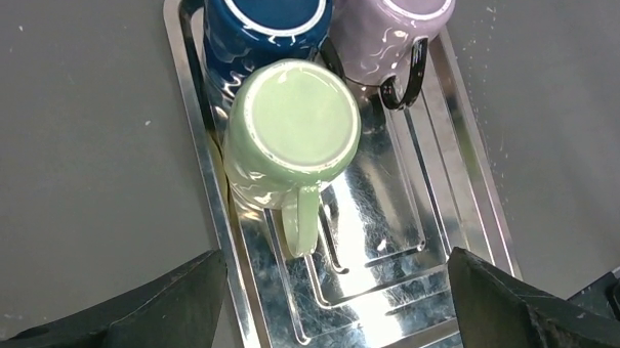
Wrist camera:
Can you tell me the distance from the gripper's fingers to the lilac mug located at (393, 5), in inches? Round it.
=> 8
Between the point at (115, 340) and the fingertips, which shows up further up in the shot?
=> the fingertips
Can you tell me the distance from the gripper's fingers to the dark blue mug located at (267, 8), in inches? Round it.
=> 7
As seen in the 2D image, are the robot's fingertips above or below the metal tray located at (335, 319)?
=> above
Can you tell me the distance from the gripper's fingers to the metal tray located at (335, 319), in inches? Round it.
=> 7
